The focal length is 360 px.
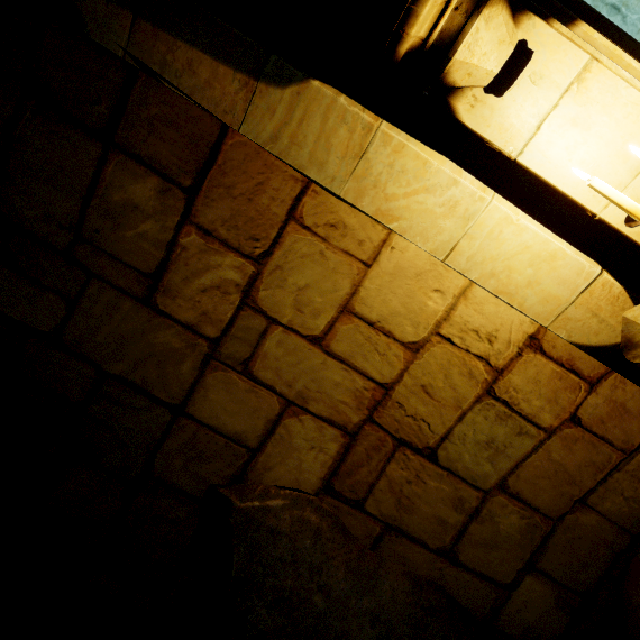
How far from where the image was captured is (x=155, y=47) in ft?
5.70

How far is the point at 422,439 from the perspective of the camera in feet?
7.80

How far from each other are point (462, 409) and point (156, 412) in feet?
6.32

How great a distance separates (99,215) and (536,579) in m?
3.72

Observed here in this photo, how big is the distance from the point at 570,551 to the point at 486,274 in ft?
6.85

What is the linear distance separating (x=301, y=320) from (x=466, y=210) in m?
1.09

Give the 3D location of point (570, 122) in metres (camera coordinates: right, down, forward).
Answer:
(1.16, -0.91, 1.65)

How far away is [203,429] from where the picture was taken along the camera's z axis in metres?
2.31

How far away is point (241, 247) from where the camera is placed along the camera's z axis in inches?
80.6

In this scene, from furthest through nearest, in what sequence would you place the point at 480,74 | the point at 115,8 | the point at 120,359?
the point at 120,359, the point at 115,8, the point at 480,74

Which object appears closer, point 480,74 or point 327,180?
point 480,74

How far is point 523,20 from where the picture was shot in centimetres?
151

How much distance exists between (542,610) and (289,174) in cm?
339

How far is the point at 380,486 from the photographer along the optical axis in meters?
2.42

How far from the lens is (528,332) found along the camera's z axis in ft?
6.97

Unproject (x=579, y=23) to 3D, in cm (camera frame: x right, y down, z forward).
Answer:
(117, -134, 160)

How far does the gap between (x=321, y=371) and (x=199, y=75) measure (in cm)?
174

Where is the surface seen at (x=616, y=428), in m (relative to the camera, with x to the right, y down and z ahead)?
(1.83, 0.67, 2.28)

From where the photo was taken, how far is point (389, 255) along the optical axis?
6.61ft

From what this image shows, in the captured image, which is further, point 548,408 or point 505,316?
point 548,408

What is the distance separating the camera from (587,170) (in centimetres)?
173

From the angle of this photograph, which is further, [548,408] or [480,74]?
[548,408]

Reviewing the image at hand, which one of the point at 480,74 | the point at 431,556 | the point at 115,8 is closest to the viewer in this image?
the point at 480,74
